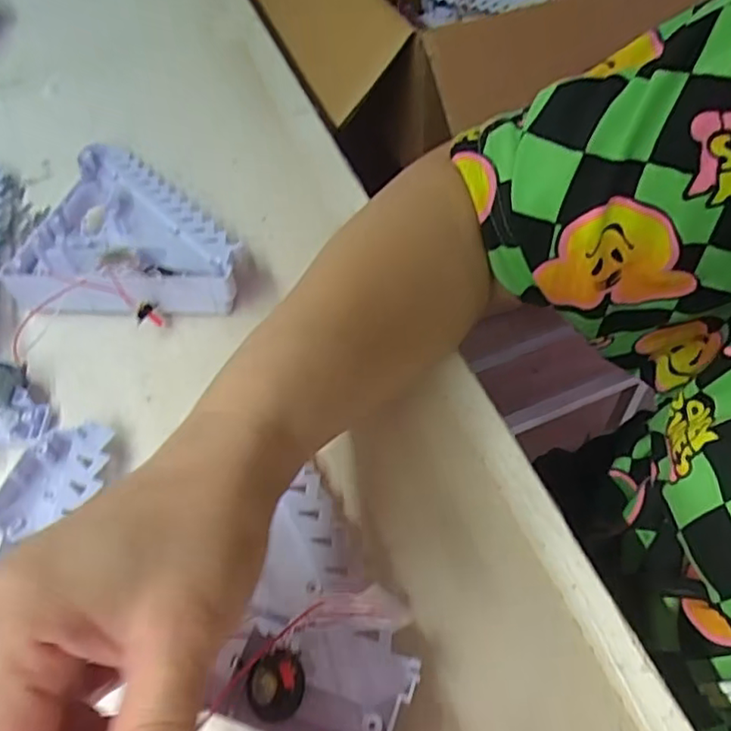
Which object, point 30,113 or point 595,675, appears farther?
point 30,113

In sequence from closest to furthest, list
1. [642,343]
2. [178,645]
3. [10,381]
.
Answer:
1. [178,645]
2. [10,381]
3. [642,343]

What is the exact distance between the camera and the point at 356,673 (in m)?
0.220

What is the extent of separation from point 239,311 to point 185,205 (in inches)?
3.74

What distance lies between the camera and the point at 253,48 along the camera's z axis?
54.9 centimetres

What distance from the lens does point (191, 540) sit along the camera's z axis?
156 millimetres

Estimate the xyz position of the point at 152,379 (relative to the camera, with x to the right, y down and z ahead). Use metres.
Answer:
(-0.120, 0.010, 0.335)

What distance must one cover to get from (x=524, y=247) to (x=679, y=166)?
7.4 centimetres

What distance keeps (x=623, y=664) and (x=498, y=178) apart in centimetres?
21.6

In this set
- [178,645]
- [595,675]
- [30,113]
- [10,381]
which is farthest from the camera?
[30,113]

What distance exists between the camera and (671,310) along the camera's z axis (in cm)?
31.0

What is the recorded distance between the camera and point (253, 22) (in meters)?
0.572

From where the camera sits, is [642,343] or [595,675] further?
[642,343]

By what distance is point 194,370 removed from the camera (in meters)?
0.341

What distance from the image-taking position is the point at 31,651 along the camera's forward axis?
0.137 m

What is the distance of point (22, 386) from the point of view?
32.8cm

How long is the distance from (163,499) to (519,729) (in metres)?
0.162

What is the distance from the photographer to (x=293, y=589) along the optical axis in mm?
242

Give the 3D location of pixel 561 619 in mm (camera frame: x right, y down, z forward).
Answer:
(81, 107, 245)

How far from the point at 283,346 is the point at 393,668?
12.8 cm

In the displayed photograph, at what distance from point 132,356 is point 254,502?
0.203 m

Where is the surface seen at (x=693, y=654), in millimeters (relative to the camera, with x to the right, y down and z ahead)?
(156, 139, 280)

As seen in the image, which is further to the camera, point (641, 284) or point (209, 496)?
point (641, 284)
